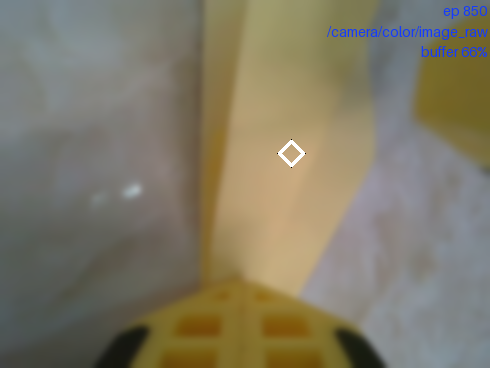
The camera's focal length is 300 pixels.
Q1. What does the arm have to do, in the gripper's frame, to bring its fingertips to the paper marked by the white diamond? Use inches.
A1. The fingertips will meet the paper marked by the white diamond after a gripper-frame move of 0.7 inches to the right, 1.3 inches up and 1.5 inches forward.

